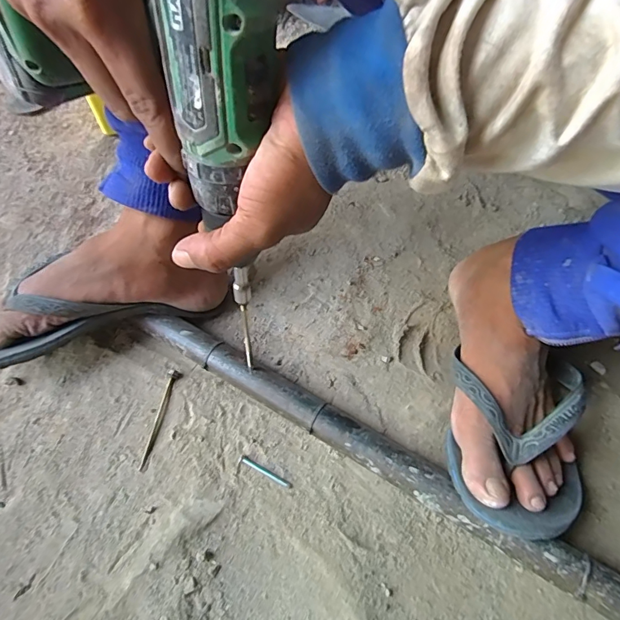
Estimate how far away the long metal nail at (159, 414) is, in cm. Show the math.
Edge pixels: (176, 370), (137, 469)
True size ≈ 10.0 cm
Size in pixels = √((176 − 137)² + (469 − 370)²) = 106 px
Focal length ≈ 430 px
Distance = focal length × true size ÷ size in pixels = 430 × 10.0 ÷ 106 = 40.6 cm
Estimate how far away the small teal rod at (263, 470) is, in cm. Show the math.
Edge pixels: (240, 458), (292, 487)
True size ≈ 5.1 cm
Size in pixels = √((292 − 240)² + (487 − 458)²) = 60 px
Distance = focal length × true size ÷ size in pixels = 430 × 5.1 ÷ 60 = 36.5 cm
